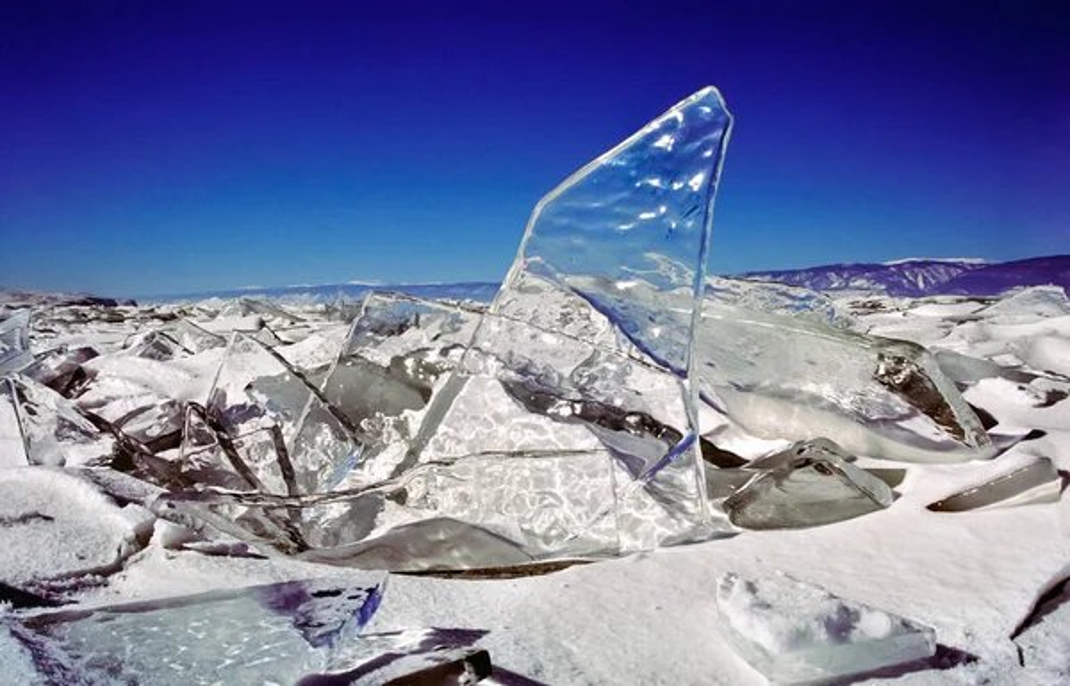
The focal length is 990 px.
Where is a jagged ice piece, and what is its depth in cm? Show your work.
Location: (831, 389)
Edges: (696, 343), (988, 439)
Span in pixels = √((988 − 696)² + (439 − 343)²) = 307 px
True span ≈ 66.6 cm
Depth = focal length × true span ÷ span in pixels = 990 × 66.6 ÷ 307 = 214.8 cm
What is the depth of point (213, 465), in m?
2.062
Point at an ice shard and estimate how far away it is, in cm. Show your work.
Location: (525, 383)
Edges: (311, 549), (728, 127)
Span in pixels = √((728 − 311)² + (549 − 127)²) = 593 px
True span ≈ 119.3 cm
Depth = focal length × true span ÷ span in pixels = 990 × 119.3 ÷ 593 = 199.2 cm
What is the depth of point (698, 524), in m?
1.692
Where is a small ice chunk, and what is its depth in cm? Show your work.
Location: (805, 490)
Edges: (724, 501), (883, 481)
Span in pixels = √((883 − 724)² + (501 − 481)²) = 160 px
True span ≈ 27.8 cm
Depth = focal length × true span ÷ span in pixels = 990 × 27.8 ÷ 160 = 172.0 cm
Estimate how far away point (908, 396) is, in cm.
211.1
